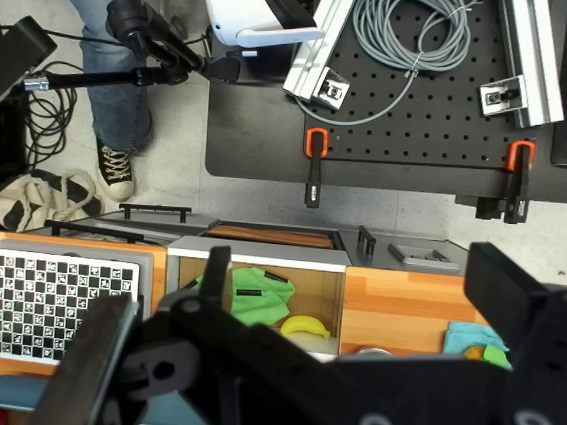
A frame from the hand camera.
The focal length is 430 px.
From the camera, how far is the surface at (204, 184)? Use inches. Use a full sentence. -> The distance between the lens and the surface at (204, 184) is 53.5 in.
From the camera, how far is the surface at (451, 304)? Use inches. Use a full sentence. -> The distance between the lens and the surface at (451, 304) is 29.1 in.
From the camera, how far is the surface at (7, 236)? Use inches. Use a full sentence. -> The distance between the lens and the surface at (7, 236) is 32.4 in.
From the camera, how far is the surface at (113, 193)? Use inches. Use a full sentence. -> The distance between the lens and the surface at (113, 193) is 52.2 in.
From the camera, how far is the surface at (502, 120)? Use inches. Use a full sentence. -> The distance between the lens and the surface at (502, 120) is 22.5 in.
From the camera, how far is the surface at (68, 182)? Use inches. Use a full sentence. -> The distance between the lens and the surface at (68, 182) is 56.3 in.
